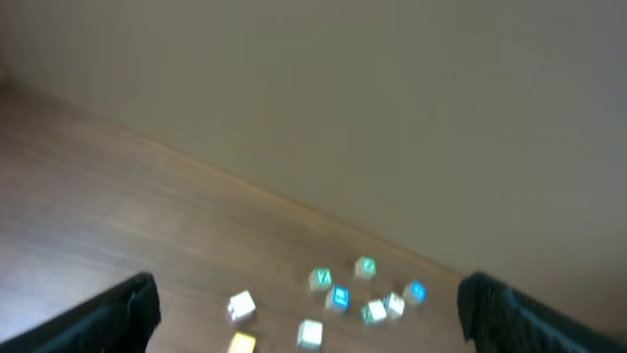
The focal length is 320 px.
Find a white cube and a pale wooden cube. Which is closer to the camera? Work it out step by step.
White cube: pixel (310, 328), depth ≈ 49.5 cm
Pale wooden cube: pixel (393, 302), depth ≈ 58.8 cm
Compare the depths: 49.5 < 58.8
Answer: white cube
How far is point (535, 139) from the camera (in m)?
0.487
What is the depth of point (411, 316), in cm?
62.0
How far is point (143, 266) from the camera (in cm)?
48.6
